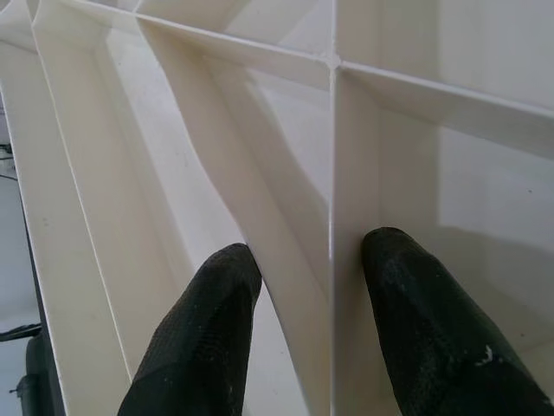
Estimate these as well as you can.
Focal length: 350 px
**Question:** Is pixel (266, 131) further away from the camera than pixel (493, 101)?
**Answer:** Yep

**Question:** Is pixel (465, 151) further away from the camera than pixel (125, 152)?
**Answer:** Nope

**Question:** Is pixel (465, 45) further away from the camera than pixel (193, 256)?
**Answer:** Nope

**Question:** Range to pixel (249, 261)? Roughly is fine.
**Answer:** Roughly 9 centimeters

